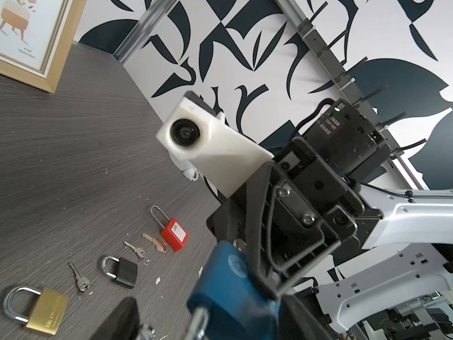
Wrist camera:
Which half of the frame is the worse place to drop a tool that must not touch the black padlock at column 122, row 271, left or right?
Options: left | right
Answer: left
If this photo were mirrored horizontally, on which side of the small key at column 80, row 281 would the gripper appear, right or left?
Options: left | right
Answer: left
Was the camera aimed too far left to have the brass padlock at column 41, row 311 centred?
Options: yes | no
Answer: no
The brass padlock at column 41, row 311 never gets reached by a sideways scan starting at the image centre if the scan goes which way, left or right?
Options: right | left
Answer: right
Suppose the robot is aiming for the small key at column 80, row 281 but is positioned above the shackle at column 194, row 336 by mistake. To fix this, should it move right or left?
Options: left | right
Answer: left
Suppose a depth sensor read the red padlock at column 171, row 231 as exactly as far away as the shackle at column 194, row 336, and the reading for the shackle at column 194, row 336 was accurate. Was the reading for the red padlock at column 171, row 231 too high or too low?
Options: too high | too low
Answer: too low
